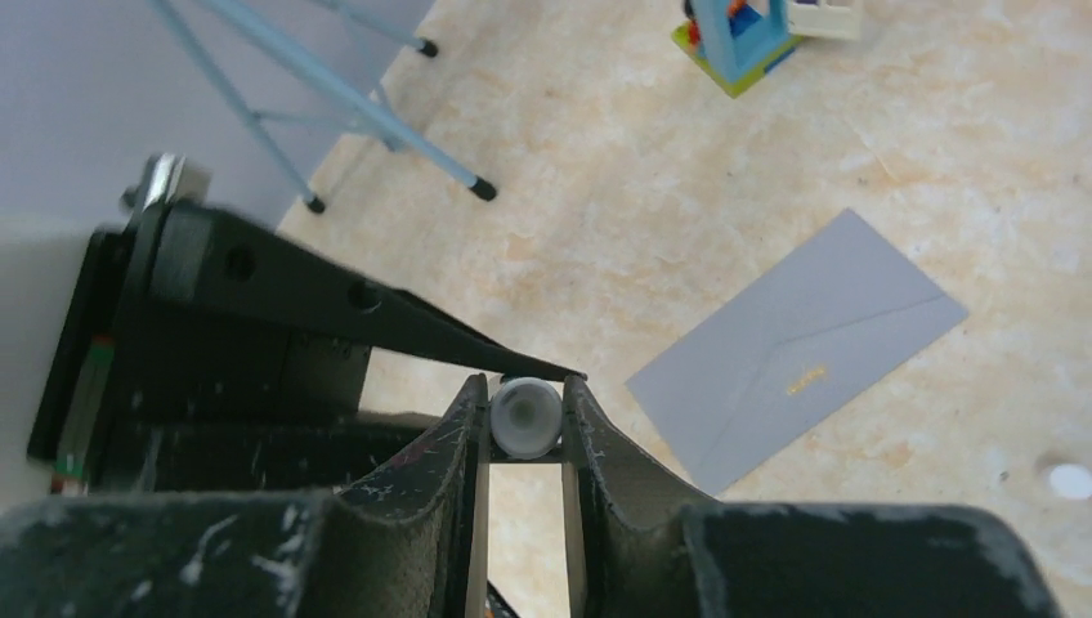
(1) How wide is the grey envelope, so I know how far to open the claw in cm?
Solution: 10.9
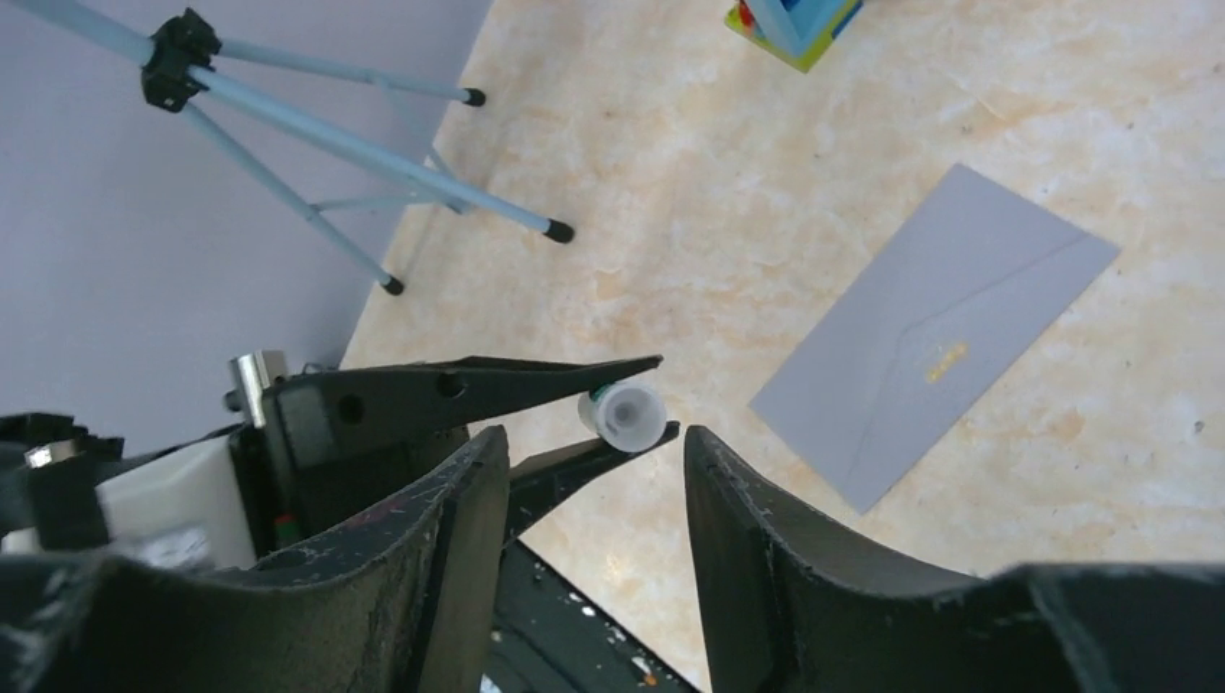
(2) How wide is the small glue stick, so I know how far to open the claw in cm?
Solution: 2.5
